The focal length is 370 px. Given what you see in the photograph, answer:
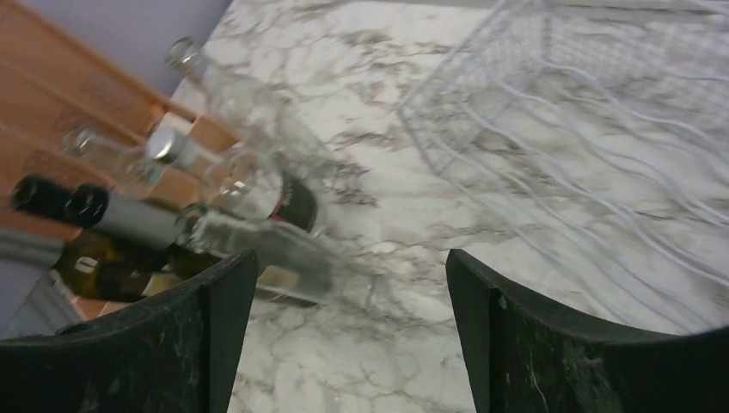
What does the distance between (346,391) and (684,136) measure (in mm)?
447

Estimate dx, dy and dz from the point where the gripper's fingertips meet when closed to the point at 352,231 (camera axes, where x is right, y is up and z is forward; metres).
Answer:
(-0.014, -0.011, 0.338)

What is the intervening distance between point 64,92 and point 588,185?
2.561 feet

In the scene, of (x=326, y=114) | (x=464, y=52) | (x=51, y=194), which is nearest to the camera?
(x=51, y=194)

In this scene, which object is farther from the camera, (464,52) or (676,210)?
(464,52)

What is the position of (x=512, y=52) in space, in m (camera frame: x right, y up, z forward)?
(0.192, 0.206, 0.487)

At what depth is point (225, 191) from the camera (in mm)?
378

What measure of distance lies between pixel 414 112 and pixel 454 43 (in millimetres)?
120

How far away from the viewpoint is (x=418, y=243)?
1.469 ft

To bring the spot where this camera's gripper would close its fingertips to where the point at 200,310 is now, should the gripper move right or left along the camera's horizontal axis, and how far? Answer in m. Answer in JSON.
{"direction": "left", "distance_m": 0.038}

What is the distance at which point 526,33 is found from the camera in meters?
0.489

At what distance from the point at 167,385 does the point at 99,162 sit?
363mm

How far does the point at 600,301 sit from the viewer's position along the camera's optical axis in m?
0.355

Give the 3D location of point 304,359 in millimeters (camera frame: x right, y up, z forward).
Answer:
(-75, -183, 453)

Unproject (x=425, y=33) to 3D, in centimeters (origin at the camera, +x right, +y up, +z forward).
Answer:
(8.8, 26.4, 55.8)

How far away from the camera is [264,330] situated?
19.22 inches

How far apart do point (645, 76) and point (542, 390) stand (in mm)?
475

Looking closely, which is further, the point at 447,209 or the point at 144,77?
the point at 144,77

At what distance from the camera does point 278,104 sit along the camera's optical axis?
1.305ft

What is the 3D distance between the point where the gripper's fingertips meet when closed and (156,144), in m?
0.262

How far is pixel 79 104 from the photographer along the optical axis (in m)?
0.625

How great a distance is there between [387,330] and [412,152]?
227 millimetres

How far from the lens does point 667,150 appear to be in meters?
0.376

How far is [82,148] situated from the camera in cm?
34.2

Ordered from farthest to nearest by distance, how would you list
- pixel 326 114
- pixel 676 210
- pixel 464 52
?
pixel 326 114, pixel 464 52, pixel 676 210

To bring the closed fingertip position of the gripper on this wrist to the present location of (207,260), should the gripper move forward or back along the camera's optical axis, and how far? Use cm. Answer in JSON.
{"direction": "forward", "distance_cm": 15.9}

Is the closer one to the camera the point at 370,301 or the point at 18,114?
the point at 370,301
